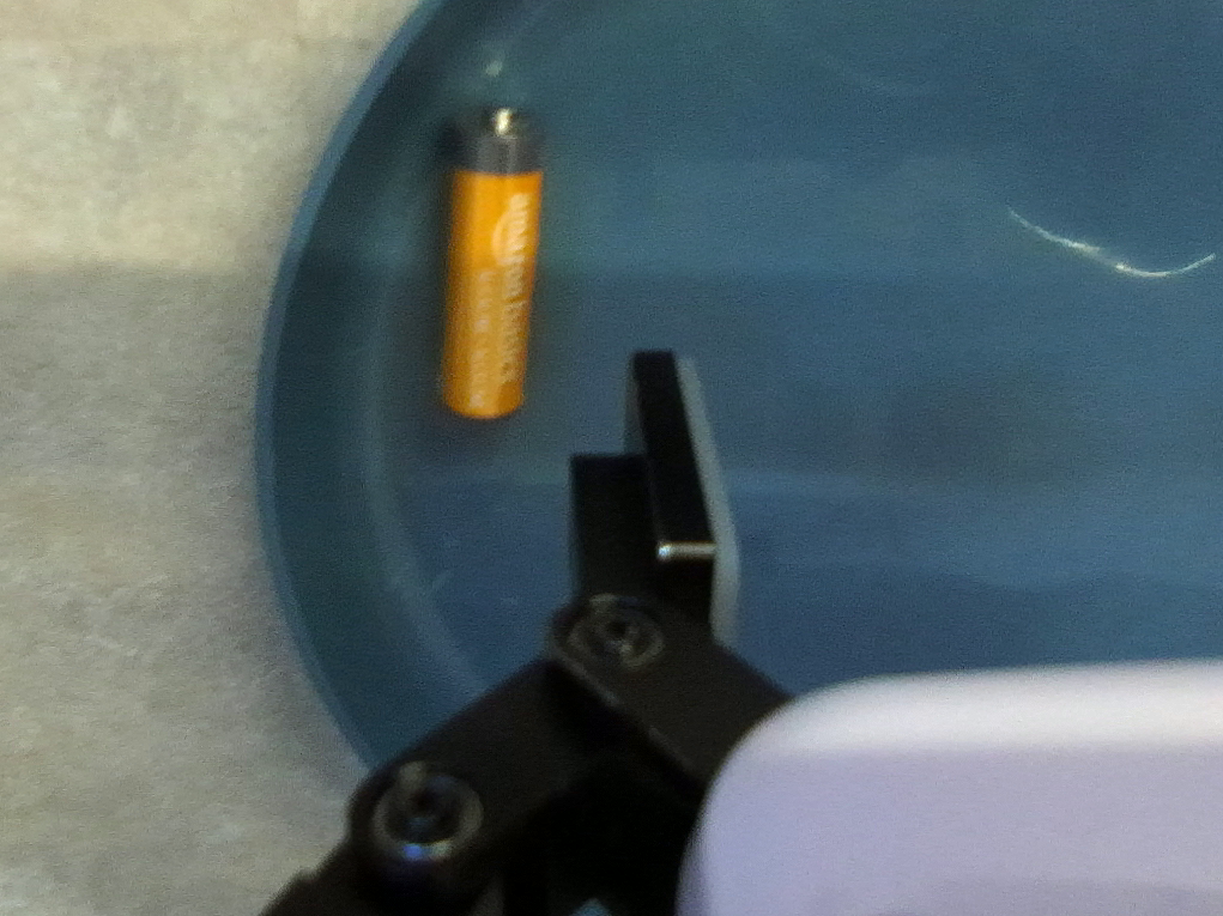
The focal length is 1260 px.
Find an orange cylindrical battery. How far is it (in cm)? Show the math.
Position in the image: (494, 156)
Endpoints: (481, 417), (501, 108)
Apparent size = √((501 − 481)² + (417 − 108)²) = 310 px
True size ≈ 4.8 cm
Distance = focal length × true size / apparent size = 1260 × 4.8 / 310 = 19.5 cm
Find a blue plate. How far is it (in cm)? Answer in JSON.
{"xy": [1085, 30], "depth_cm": 18.0}
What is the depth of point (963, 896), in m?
0.068
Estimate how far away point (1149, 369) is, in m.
0.206
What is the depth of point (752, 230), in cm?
19.7
